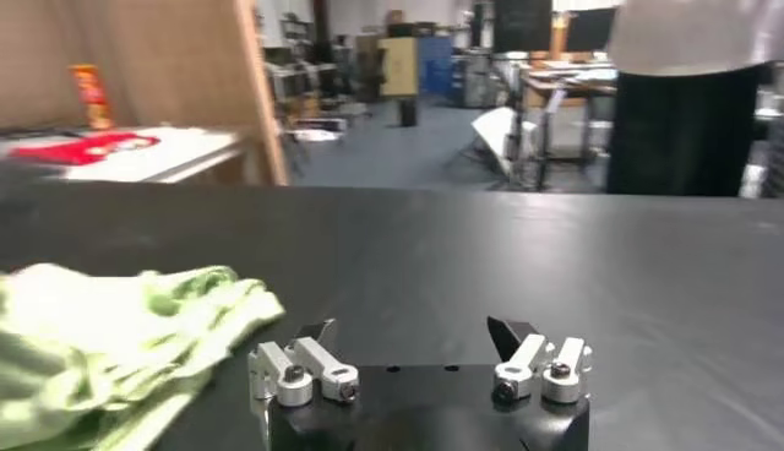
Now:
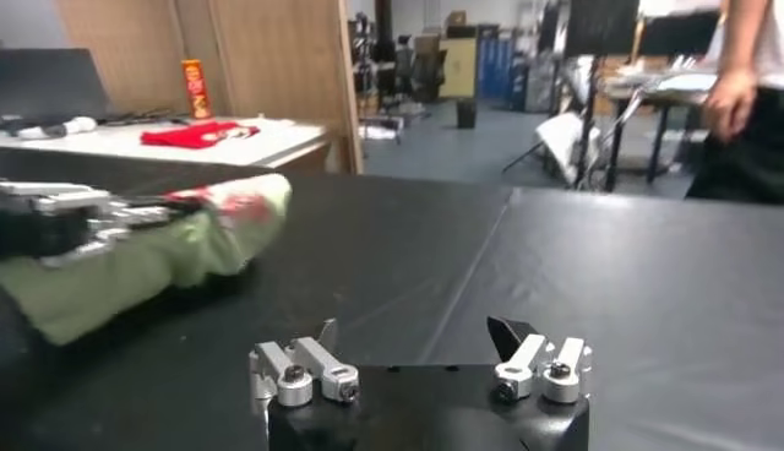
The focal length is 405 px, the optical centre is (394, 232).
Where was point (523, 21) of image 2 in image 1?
[459, 18]
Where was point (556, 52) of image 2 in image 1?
[485, 48]
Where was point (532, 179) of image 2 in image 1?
[472, 173]
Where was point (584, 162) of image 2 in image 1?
[519, 154]
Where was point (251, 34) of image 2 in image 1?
[153, 36]
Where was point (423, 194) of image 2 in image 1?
[314, 204]
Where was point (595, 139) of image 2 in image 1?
[530, 131]
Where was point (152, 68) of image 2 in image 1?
[45, 75]
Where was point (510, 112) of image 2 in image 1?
[449, 108]
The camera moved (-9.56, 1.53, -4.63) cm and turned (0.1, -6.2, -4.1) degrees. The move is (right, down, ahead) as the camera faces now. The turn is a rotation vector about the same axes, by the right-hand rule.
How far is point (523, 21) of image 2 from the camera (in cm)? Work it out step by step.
In image 1: (459, 18)
Lens distortion: small
With the camera's turn undone = (459, 18) rotated by (-0.1, 6.2, 4.1) degrees = (520, 20)
Parallax in x = 520 - 523 = -3 px, too small to triangulate
Depth by eye ~ 681.1 cm
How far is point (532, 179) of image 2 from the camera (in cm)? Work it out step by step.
In image 1: (472, 173)
Lens distortion: small
With the camera's turn undone = (472, 173) rotated by (-0.1, 6.2, 4.1) degrees = (523, 180)
Parallax in x = 523 - 532 = -9 px, too small to triangulate
Depth by eye ~ 330.1 cm
